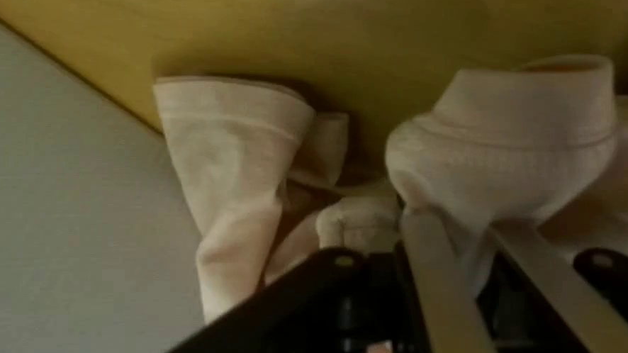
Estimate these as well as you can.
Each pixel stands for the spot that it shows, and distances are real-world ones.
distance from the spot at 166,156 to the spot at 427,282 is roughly 25 cm
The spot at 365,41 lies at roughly 22 cm from the camera.
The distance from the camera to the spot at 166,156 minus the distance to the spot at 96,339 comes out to 6 cm.
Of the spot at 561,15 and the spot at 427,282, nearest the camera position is the spot at 427,282.
